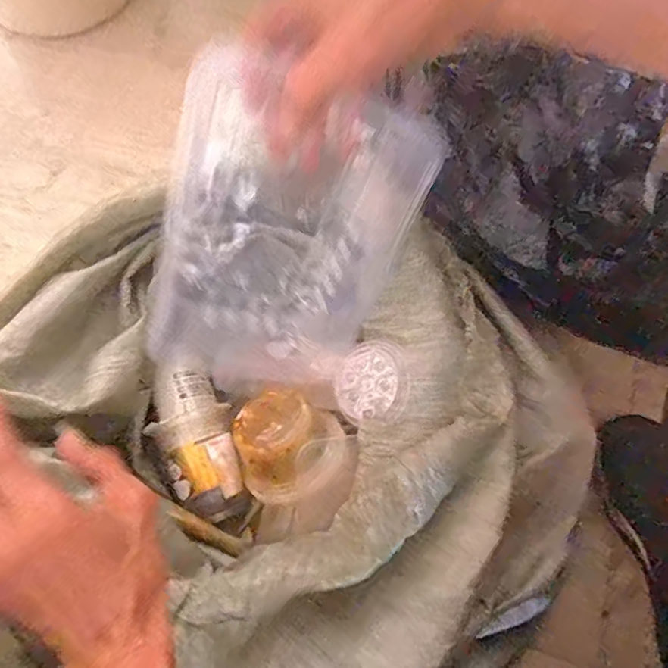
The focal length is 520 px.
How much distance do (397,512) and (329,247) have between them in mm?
231

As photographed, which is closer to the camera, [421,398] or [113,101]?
[421,398]

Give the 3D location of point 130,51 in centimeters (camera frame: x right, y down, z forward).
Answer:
(-30.4, -42.1, 78.1)

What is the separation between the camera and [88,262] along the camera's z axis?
486mm

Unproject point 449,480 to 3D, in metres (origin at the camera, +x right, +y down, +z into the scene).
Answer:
(0.099, 0.125, 0.448)

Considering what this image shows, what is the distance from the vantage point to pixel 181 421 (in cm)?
53.2

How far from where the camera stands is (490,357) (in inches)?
18.93

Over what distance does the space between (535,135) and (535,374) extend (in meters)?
0.215

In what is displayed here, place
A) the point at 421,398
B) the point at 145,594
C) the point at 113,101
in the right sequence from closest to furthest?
1. the point at 145,594
2. the point at 421,398
3. the point at 113,101

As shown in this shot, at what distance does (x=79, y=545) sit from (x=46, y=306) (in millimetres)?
286

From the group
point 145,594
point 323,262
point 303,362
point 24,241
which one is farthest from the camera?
point 24,241

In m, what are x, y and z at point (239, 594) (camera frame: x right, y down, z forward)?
(-0.072, 0.198, 0.399)

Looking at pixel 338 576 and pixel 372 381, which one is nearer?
pixel 338 576

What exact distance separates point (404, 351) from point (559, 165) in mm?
205

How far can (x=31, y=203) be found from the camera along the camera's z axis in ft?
2.335

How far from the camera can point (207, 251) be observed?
1.258ft

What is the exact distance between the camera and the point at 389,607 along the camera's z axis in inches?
17.12

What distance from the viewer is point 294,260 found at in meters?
0.405

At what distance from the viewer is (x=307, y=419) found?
1.685ft

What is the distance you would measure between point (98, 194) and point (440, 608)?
0.656 metres

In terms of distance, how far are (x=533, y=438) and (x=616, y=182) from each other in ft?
0.769

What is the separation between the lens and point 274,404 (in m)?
0.514
